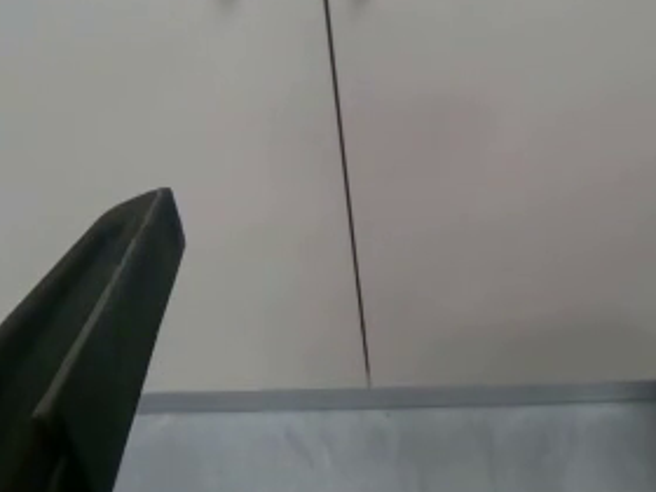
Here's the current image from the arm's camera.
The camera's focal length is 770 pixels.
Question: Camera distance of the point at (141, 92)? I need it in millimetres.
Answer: The camera is 509 millimetres from the point at (141, 92).

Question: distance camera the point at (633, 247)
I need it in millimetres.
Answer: It's 577 millimetres away.

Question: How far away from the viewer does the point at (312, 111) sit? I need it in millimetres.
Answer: About 510 millimetres.

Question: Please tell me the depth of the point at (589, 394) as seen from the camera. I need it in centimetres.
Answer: The camera is 78.0 centimetres from the point at (589, 394).

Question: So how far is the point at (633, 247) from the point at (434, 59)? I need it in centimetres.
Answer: My estimate is 23.3 centimetres.

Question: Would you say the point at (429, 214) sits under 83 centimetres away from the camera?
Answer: Yes

